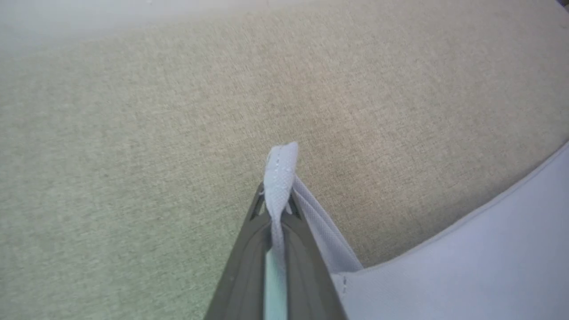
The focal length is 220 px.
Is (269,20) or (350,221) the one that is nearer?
(350,221)

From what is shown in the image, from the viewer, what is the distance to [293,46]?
0.189 metres

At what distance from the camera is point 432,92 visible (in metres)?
0.194

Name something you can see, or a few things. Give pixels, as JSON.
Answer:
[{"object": "garment", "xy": [281, 169]}]

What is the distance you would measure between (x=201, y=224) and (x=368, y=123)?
140 millimetres

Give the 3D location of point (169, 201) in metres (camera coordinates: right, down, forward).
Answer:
(-0.069, 0.029, 0.132)

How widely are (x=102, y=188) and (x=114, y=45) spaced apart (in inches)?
4.42

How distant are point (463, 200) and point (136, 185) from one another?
0.231 meters

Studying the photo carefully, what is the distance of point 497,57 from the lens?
229 mm

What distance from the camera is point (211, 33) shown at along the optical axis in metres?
0.182

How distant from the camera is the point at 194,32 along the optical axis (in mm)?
180

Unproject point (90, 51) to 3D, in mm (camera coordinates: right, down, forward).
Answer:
(-147, -78, 160)

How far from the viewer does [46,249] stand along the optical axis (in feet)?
0.374

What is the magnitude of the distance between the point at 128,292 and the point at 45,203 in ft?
0.238

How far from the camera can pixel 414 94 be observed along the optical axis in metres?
0.190

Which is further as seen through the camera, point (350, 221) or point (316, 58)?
point (316, 58)

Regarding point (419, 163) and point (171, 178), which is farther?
point (419, 163)

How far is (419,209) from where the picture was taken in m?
0.156
